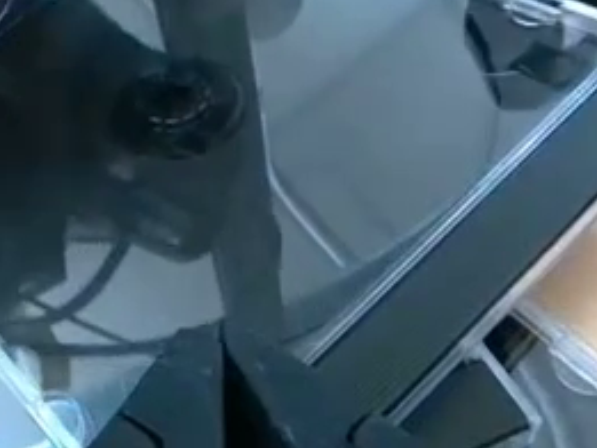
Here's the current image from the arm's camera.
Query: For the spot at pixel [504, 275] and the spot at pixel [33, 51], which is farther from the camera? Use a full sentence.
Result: Out of the spot at pixel [504, 275] and the spot at pixel [33, 51], the one further from the camera is the spot at pixel [33, 51].
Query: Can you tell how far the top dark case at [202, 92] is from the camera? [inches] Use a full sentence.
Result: Seen from the camera, the top dark case at [202, 92] lies at a depth of 7.0in.
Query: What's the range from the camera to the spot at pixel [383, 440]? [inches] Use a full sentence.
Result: The spot at pixel [383, 440] lies at roughly 2.9in from the camera.
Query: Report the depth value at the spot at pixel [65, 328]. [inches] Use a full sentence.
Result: Along the camera's viewing axis, the spot at pixel [65, 328] is 5.8in out.
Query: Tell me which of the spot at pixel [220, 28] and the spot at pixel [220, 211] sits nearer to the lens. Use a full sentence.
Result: Checking the spot at pixel [220, 28] against the spot at pixel [220, 211], the one with less depth is the spot at pixel [220, 211].
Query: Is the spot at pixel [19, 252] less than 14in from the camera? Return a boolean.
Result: True
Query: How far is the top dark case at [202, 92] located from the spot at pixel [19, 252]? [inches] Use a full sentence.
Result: As the crow flies, the top dark case at [202, 92] to the spot at pixel [19, 252] is 2.3in.
